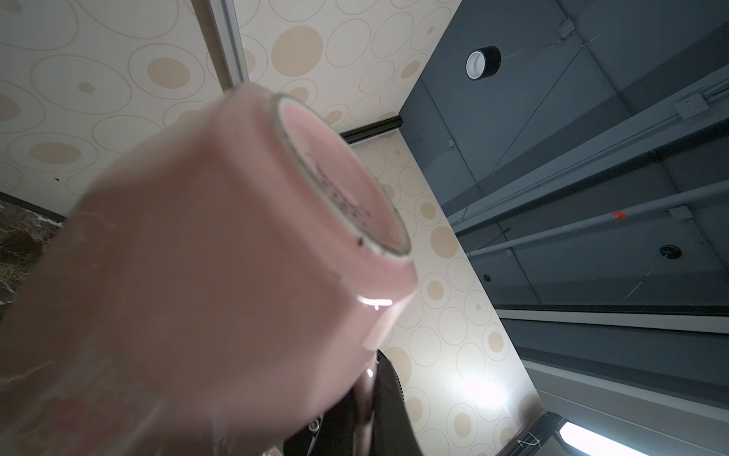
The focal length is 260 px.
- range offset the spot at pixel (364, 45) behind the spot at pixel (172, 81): 131 mm
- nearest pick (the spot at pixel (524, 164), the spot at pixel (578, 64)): The spot at pixel (578, 64)
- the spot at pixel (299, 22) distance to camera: 449 mm
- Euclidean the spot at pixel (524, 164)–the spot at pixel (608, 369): 1716 mm
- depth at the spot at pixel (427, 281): 802 mm
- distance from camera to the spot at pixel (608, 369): 2025 mm
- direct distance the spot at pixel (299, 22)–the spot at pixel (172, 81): 237 mm
